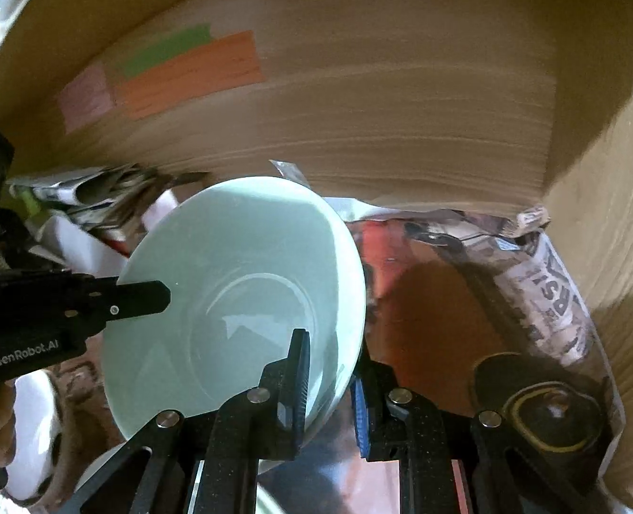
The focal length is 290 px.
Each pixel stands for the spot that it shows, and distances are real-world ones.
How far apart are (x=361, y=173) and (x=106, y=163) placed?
16.21 inches

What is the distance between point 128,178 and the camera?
34.2 cm

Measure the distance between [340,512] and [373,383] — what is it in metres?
0.131

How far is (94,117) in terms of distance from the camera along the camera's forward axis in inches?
12.71

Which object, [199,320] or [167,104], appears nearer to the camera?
[199,320]

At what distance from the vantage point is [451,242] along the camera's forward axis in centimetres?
32.4

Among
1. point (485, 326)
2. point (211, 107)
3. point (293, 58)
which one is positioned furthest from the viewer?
point (211, 107)

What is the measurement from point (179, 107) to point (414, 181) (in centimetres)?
30.1

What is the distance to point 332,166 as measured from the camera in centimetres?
32.6

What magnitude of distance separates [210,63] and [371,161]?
21.8 centimetres

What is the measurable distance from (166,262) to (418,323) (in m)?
0.208

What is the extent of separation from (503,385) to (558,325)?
3.71 inches

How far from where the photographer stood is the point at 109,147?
1.174ft

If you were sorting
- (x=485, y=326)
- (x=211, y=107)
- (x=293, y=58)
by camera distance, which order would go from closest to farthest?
(x=485, y=326) < (x=293, y=58) < (x=211, y=107)

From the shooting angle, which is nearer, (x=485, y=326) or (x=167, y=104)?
(x=485, y=326)

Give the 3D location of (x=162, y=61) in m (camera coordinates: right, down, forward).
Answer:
(-0.189, -0.242, 0.263)

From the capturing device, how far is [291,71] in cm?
26.0

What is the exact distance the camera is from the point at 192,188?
34.6 centimetres

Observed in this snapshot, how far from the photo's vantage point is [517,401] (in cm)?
16.4

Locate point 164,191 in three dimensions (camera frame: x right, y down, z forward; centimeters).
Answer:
(-18.6, -8.2, 32.0)

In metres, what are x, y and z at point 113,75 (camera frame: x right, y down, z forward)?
(-0.285, -0.257, 0.276)

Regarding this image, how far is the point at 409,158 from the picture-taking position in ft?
0.980
